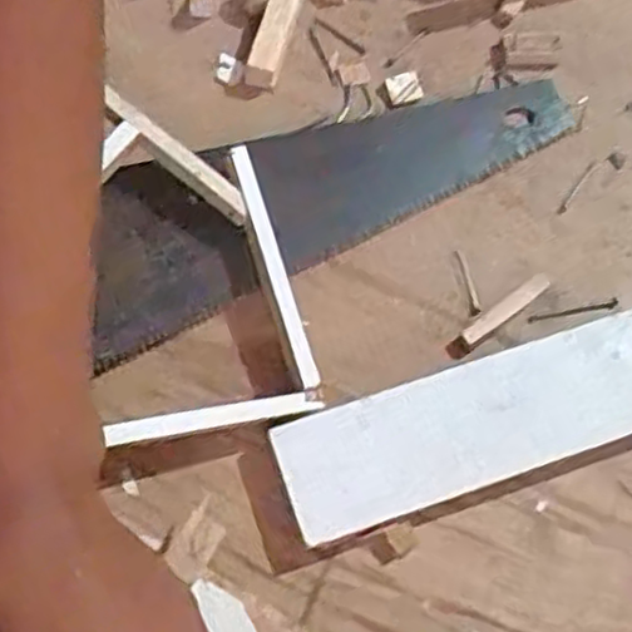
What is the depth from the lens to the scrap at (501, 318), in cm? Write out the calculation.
Opposite edges: (448, 355), (547, 276)
True span parallel to the image plane ≈ 6.7 cm
Span in the image = sqrt((547 - 448)^2 + (355 - 276)^2) = 127 px
Focal length ≈ 880 px
Depth = focal length * true span / span in the image = 880 * 6.7 / 127 = 46.4 cm
